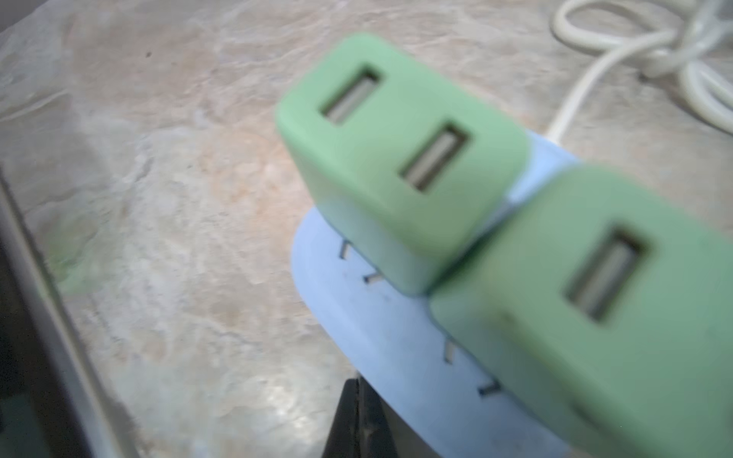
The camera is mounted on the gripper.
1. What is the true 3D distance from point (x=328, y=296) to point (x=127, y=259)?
About 4.5 in, straight-line.
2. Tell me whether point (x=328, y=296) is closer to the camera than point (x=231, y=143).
yep
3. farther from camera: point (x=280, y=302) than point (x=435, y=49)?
nope
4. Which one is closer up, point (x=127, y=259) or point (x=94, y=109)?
Point (x=127, y=259).
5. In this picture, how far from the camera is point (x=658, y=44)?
It's roughly 5.0 in from the lens.
